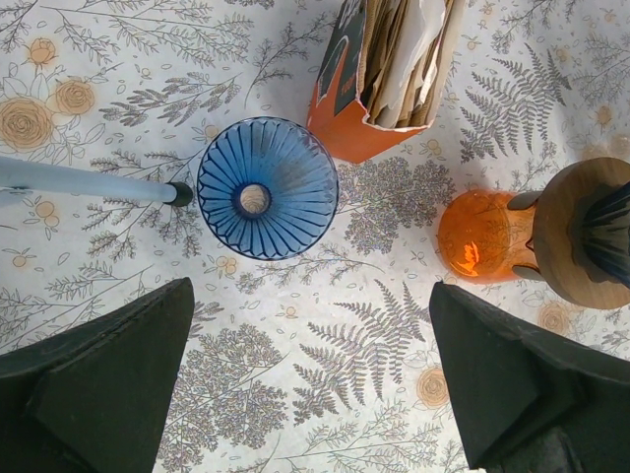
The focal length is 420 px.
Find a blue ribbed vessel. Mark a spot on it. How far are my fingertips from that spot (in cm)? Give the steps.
Where the fingertips would meet: at (311, 294), depth ≈ 14.9 cm
Blue ribbed vessel: at (268, 181), depth ≈ 35.4 cm
Ahead = object depth - fingertip depth = 35.4 - 14.9 = 20.5 cm
Right of the fingertips ≈ -3.9 cm
Down from the fingertips ≈ -6.8 cm
Straight-line distance = sqrt(ahead^2 + right^2 + down^2) = sqrt(20.5^2 + (-3.9)^2 + (-6.8)^2) = 21.9 cm
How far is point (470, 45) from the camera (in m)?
0.412
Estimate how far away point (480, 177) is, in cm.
41.5
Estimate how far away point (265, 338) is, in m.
0.360
